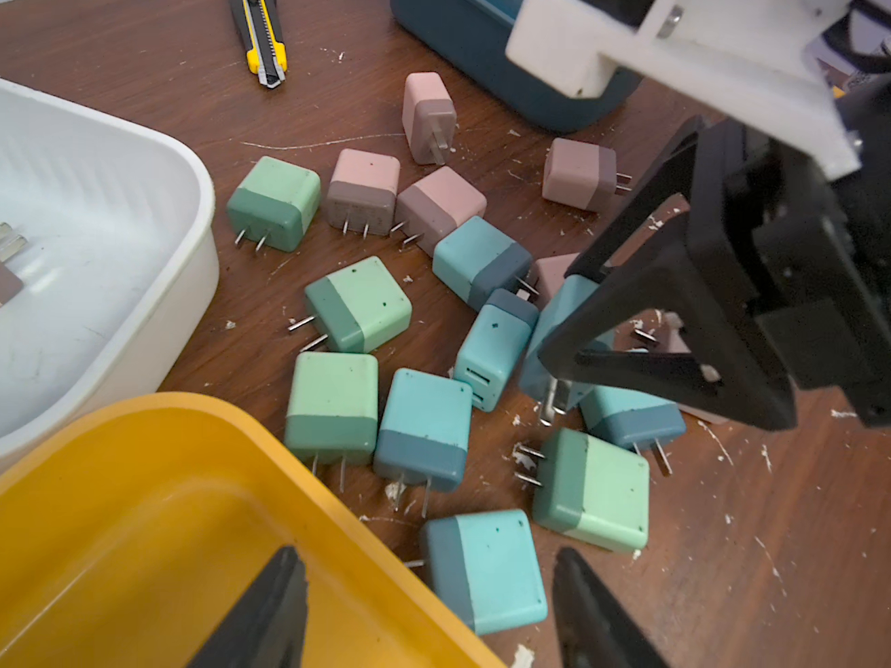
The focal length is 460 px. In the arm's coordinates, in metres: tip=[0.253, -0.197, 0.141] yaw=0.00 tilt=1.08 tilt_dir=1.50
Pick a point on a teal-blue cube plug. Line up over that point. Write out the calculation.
Teal-blue cube plug: pixel (499, 335)
Going straight down, the gripper lands at: (398, 584)
Offset right in the picture ~ 0.049 m
Offset up in the picture ~ 0.100 m
Picture right, in the arm's axes = (cos(yaw), sin(yaw)) = (cos(0.00), sin(0.00)) = (1.000, 0.000)
Picture up, in the arm's axes = (-sin(yaw), cos(yaw)) = (0.000, 1.000)
Move = offset right * picture right + offset up * picture up = 0.049 * (1.000, 0.000) + 0.100 * (0.000, 1.000) = (0.049, 0.100) m
New position = tip + move = (0.253, -0.197) + (0.049, 0.100) = (0.302, -0.097) m
Distance to move = sqrt(0.049**2 + 0.100**2) = 0.111 m
Already lined up (within 0.02 m)? 0.111 >= 0.02, so no
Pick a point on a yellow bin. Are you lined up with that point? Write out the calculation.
Yellow bin: pixel (100, 556)
Going straight down, the gripper lands at: (398, 584)
Offset right in the picture ~ -0.118 m
Offset up in the picture ~ 0.013 m
Picture right, in the arm's axes = (cos(yaw), sin(yaw)) = (cos(0.00), sin(0.00)) = (1.000, 0.000)
Picture up, in the arm's axes = (-sin(yaw), cos(yaw)) = (0.000, 1.000)
Move = offset right * picture right + offset up * picture up = -0.118 * (1.000, 0.000) + 0.013 * (0.000, 1.000) = (-0.118, 0.013) m
New position = tip + move = (0.253, -0.197) + (-0.118, 0.013) = (0.135, -0.184) m
Distance to move = sqrt((-0.118)**2 + 0.013**2) = 0.119 m
Lined up (within 0.02 m)? 0.119 >= 0.02, so no
